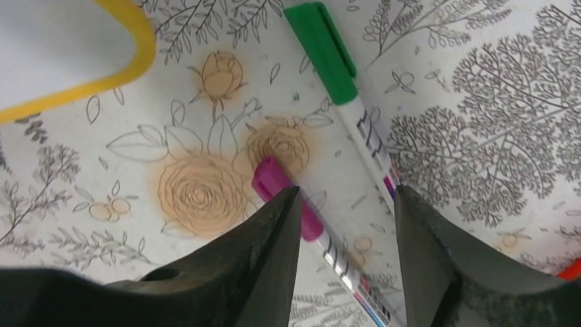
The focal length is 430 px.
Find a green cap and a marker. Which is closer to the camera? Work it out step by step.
Green cap: pixel (309, 17), depth ≈ 15.6 cm
Marker: pixel (270, 180), depth ≈ 18.0 cm
Comparison: 15.6 < 18.0
Closer: green cap
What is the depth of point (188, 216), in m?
0.20
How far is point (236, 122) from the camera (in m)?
0.18
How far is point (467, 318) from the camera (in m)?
0.06
